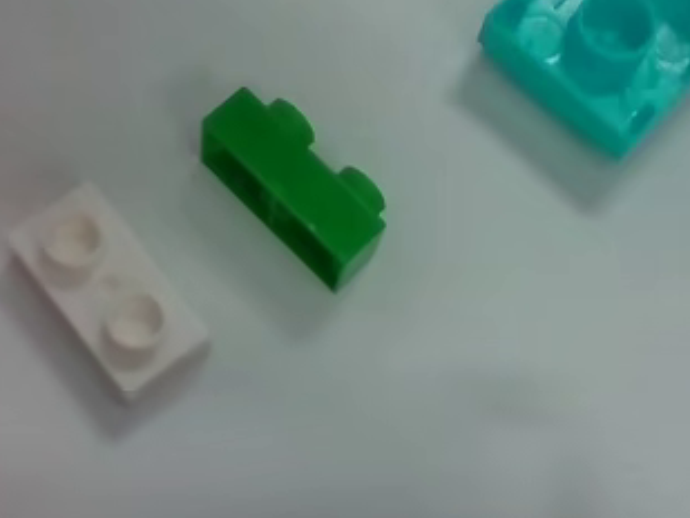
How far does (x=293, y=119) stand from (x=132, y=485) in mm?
62

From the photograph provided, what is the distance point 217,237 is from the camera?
21.9 cm

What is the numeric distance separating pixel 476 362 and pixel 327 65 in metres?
0.056

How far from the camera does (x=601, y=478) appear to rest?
0.213m

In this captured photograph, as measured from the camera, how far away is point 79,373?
21.1 cm

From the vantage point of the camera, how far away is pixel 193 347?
20.4cm

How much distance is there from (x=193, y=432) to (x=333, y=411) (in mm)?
22

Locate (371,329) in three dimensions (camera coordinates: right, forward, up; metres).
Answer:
(0.004, 0.217, -0.011)

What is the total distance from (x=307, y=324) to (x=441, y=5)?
0.062 m

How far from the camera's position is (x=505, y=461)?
0.213 m

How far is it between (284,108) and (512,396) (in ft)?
0.190

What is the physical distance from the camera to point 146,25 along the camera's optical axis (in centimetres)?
22.9

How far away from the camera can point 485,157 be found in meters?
0.227

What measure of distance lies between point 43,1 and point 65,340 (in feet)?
0.194

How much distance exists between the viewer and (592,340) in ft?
0.720

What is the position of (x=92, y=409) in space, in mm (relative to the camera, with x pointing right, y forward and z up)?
(-39, 209, -23)

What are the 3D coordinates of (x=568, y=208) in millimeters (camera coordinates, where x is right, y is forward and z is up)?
(37, 226, 8)

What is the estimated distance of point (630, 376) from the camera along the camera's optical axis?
0.717ft
